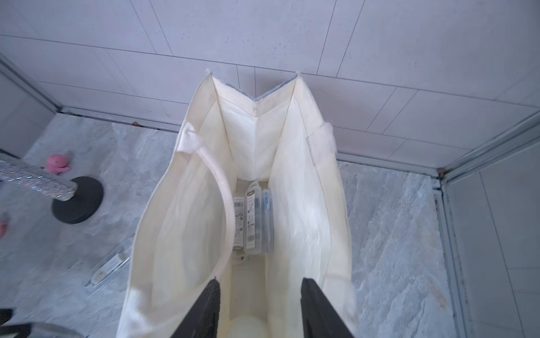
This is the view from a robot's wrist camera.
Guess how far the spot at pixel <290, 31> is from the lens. 309 millimeters.
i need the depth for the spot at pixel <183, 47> Estimated at 366 millimeters.
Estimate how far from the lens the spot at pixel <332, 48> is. The depth is 317 millimeters.
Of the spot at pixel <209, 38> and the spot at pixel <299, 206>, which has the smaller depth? The spot at pixel <299, 206> is closer.
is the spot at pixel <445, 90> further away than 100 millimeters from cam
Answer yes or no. yes
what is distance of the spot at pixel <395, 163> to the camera Its depth is about 515 millimeters.
